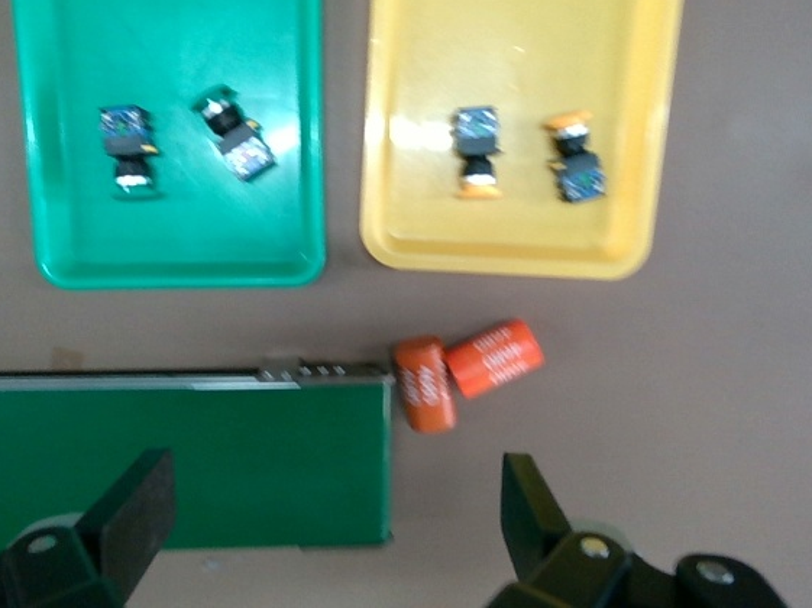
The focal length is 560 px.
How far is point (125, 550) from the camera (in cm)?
12.0
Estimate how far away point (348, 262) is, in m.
0.529
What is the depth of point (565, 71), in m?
0.511
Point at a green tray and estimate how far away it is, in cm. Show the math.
Pixel: (146, 10)
Edges: (22, 101), (320, 97)
Size in pixels = sqrt((320 - 22)**2 + (101 - 97)**2) = 298 px
True size ~ 25.2 cm
Depth = focal length * true size / size in pixels = 560 * 25.2 / 298 = 47.4 cm
